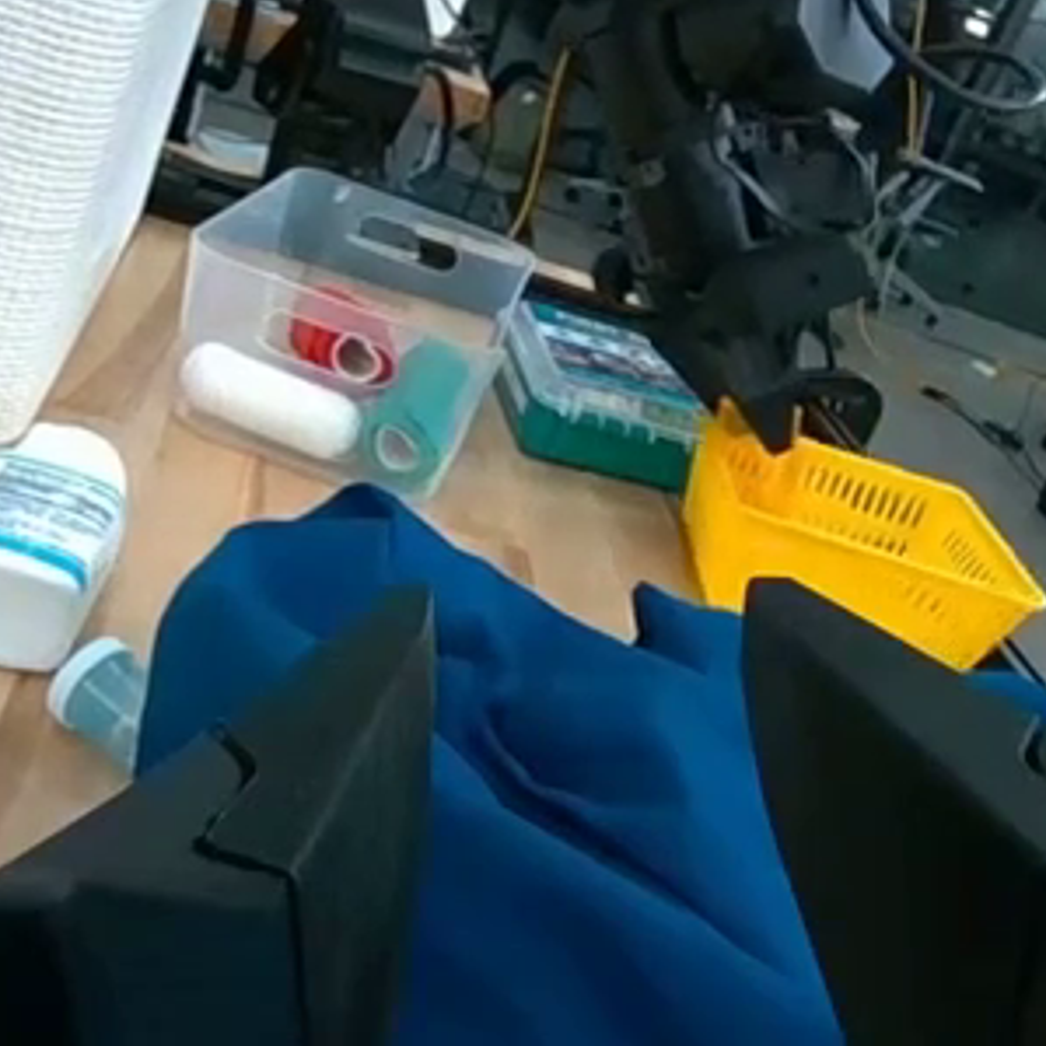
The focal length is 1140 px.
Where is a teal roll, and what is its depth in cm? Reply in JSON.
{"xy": [414, 421], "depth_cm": 48.5}
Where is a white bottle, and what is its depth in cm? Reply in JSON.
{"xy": [8, 557], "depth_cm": 31.3}
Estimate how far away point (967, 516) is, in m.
0.576
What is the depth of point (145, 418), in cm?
48.6
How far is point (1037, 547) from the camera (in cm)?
318.3
